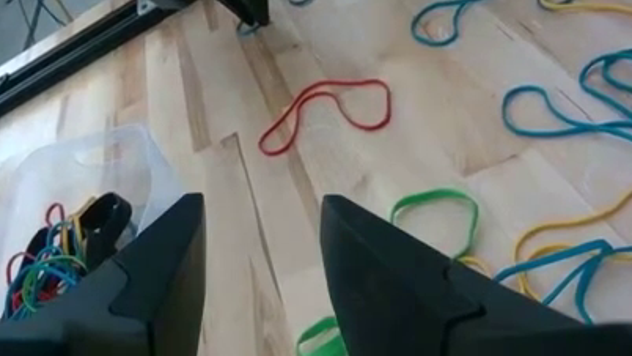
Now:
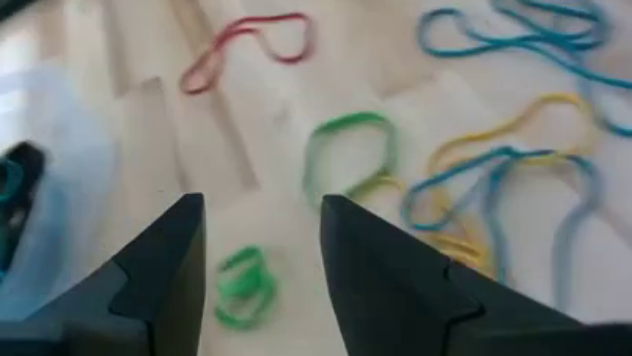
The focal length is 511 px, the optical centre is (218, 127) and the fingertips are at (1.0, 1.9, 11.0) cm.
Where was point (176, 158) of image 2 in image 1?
[256, 217]
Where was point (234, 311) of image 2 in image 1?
out of view
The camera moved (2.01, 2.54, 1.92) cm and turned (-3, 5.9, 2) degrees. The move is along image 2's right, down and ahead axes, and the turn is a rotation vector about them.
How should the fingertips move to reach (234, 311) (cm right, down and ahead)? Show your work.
Match in image 1: out of view, so can't triangulate
Depth by eye ≈ 26.5 cm
Right of the camera = (x - centre x) · depth / focal length = (234 - 218) · 26.5 / 511 = 0.8 cm
Down from the camera = (y - centre y) · depth / focal length = (311 - 127) · 26.5 / 511 = 9.5 cm
Offset = (right, down, depth) - fingertips = (0.8, 9.5, 26.5) - (1.0, 1.9, 11.0) = (-0.2, 7.6, 15.5) cm
If I closed now, would that point be between the fingertips? no
